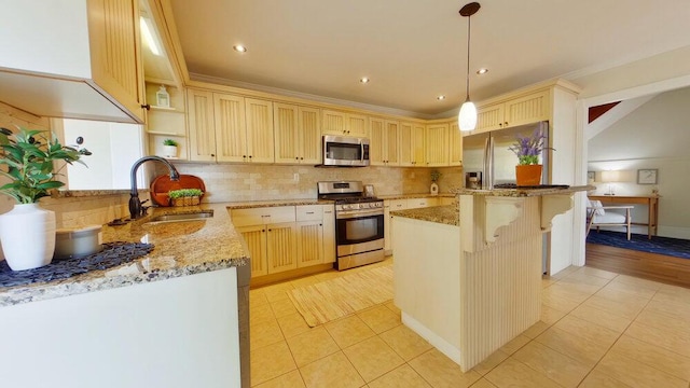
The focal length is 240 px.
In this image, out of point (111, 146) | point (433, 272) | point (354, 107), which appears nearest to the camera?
point (433, 272)

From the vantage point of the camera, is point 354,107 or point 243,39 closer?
point 243,39

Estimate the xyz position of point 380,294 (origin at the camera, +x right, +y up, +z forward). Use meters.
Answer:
(0.36, -1.05, 2.46)

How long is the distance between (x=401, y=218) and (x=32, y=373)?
1797mm

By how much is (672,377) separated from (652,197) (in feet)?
17.1

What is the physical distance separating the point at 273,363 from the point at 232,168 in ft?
7.68

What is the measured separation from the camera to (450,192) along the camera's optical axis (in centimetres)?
435

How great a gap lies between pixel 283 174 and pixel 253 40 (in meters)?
1.66

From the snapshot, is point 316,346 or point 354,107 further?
point 354,107

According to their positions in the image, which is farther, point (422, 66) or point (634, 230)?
point (634, 230)

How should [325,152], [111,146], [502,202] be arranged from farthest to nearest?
[325,152] → [111,146] → [502,202]

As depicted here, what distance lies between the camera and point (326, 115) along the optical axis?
3.37m

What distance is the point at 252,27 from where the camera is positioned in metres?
2.06

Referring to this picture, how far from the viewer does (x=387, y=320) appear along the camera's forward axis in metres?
2.01

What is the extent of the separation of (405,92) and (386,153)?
3.15 ft

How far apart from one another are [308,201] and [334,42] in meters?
1.90

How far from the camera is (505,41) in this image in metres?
2.27

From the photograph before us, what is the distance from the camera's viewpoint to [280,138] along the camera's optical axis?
10.2ft

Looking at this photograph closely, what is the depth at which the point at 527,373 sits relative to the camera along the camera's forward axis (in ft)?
4.71

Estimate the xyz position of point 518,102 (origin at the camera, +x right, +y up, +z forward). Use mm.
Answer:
(2205, 1161, 3021)

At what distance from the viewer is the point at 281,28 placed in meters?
2.08

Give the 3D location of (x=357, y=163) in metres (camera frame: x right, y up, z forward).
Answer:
(0.18, 0.46, 3.52)

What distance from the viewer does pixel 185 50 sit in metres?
2.38
